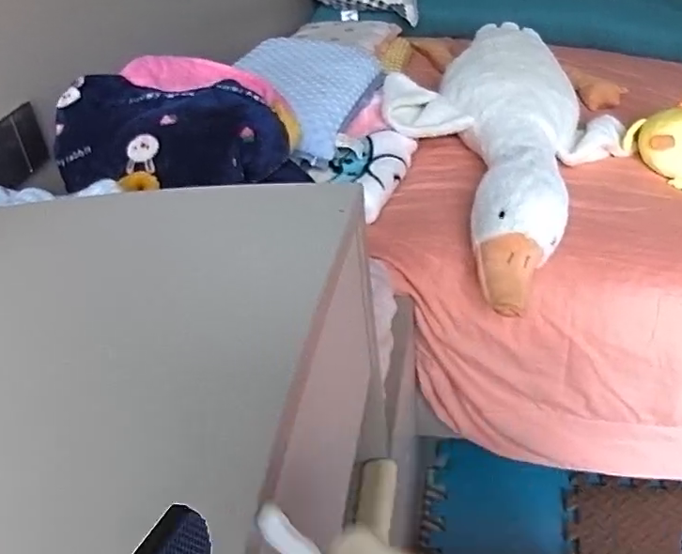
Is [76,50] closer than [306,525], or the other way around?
[306,525]

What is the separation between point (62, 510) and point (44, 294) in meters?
0.18

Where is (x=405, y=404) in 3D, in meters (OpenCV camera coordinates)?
(0.085, 0.170, 0.762)

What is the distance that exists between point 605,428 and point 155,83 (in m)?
0.84

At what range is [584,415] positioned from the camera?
2.756 feet

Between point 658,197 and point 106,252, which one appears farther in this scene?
point 658,197

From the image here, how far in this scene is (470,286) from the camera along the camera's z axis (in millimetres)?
771

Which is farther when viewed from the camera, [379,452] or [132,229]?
[379,452]

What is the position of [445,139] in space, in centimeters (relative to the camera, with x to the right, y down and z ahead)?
(19.1, -26.5, 107.5)

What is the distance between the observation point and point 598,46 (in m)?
1.61

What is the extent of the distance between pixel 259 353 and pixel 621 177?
879 mm

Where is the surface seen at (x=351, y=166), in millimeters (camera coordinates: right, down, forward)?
(13, -170, 888)

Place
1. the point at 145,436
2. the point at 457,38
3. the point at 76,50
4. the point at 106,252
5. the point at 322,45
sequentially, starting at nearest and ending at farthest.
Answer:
the point at 145,436, the point at 106,252, the point at 76,50, the point at 322,45, the point at 457,38

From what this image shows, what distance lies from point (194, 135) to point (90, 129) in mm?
152

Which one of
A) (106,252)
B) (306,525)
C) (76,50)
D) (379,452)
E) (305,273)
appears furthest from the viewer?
(76,50)

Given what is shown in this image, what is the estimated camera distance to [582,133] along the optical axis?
3.336ft

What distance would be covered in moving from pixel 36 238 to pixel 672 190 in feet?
3.18

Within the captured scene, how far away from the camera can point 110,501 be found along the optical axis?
0.22 metres

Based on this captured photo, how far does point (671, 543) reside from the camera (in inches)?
32.21

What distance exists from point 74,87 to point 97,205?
308 mm

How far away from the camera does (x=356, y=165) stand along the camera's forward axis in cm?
88.8

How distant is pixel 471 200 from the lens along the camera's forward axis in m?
0.88

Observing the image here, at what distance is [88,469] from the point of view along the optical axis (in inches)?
9.31
